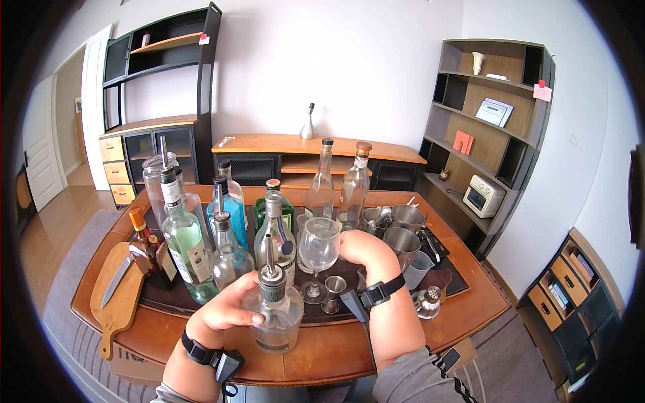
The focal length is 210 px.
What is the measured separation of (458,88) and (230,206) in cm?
222.3

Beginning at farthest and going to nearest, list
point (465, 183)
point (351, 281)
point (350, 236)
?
point (465, 183)
point (351, 281)
point (350, 236)

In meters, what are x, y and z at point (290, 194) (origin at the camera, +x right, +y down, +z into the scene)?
(-0.159, -0.006, 0.803)

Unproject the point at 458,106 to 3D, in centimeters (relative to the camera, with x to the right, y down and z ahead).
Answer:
(133.1, -93.7, 170.0)

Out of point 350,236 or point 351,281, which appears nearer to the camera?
point 350,236

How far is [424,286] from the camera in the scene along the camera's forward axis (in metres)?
0.488

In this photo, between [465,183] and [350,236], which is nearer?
[350,236]

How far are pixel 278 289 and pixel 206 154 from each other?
1665 mm

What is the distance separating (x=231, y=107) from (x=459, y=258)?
75.99 inches

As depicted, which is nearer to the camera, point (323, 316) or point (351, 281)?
point (323, 316)

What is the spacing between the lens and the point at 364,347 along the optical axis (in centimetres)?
34.4

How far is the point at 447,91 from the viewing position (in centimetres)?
161.1

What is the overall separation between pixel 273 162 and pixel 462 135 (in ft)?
5.646

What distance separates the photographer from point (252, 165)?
1434 millimetres

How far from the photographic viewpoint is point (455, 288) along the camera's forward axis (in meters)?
0.498

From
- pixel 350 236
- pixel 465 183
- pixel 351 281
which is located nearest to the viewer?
pixel 350 236

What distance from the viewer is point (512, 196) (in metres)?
1.114

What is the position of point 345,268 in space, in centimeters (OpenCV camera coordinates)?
(4.0, 19.6, 53.2)

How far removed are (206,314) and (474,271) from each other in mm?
757

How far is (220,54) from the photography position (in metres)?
1.282

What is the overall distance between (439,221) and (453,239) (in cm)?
12.1

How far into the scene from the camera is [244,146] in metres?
1.358

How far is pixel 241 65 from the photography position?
138.7 centimetres
